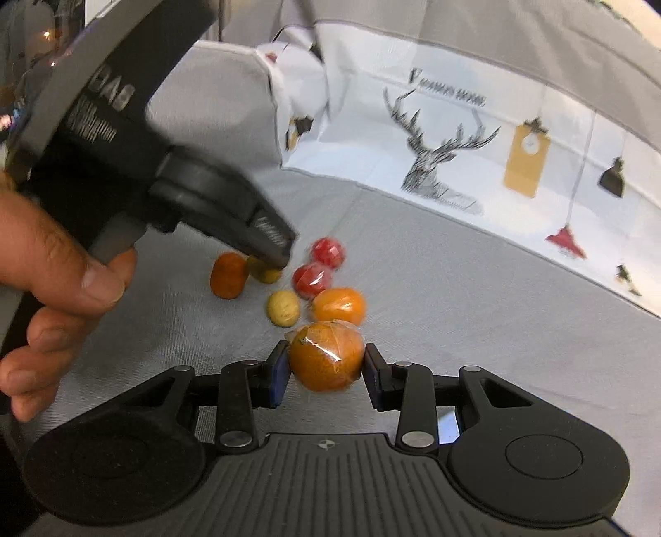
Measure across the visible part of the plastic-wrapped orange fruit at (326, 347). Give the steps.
Real size ~ 3.1 cm
Opposite edges: (326, 321), (327, 392)
Size in pixels = sqrt((327 - 326)**2 + (392 - 321)**2) = 71 px
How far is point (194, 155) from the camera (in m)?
0.082
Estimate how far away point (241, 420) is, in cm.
6.4
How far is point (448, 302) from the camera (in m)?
0.273
